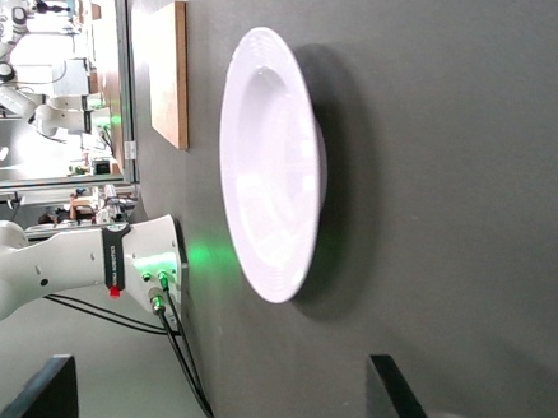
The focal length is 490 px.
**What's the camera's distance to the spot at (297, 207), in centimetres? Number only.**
38.9

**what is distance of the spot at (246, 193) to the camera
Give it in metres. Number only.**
0.469

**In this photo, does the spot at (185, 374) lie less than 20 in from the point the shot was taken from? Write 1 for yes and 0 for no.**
0

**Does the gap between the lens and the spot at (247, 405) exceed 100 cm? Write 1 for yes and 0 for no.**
0

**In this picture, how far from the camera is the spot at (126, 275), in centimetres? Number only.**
91.9

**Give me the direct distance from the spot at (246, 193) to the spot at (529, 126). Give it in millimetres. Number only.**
298

